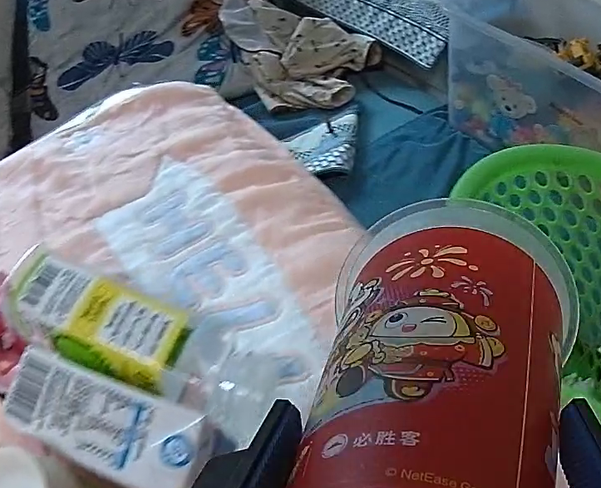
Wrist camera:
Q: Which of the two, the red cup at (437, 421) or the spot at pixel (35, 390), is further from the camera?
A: The spot at pixel (35, 390).
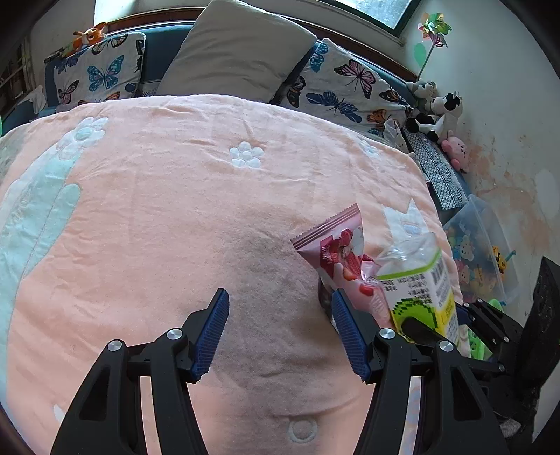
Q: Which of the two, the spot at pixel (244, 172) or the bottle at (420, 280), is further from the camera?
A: The spot at pixel (244, 172).
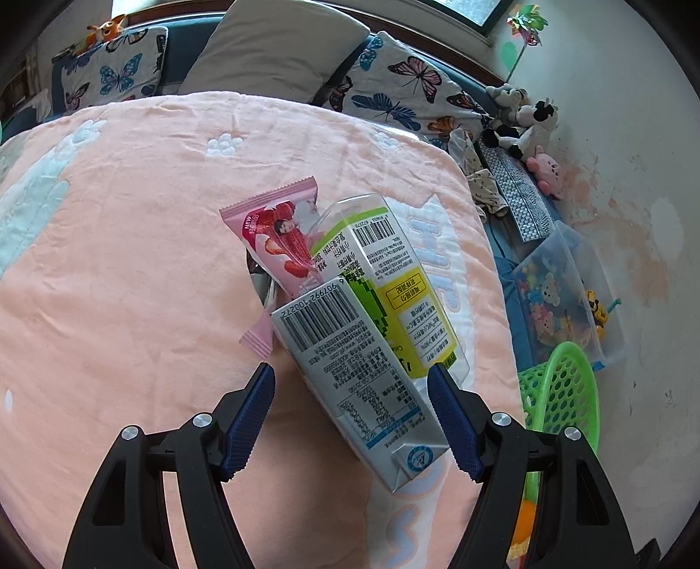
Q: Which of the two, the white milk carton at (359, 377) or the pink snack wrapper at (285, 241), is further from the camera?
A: The pink snack wrapper.
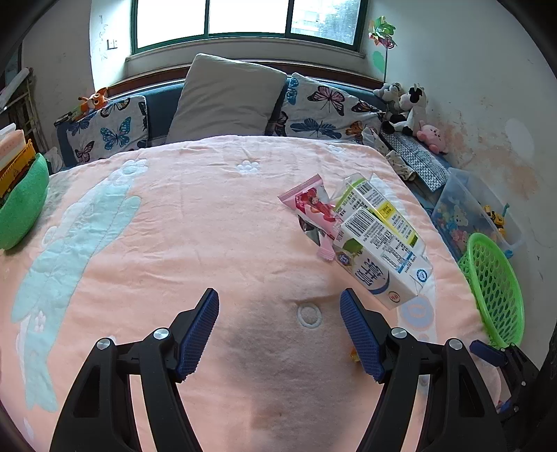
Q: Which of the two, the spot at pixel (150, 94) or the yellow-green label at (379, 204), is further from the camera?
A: The spot at pixel (150, 94).
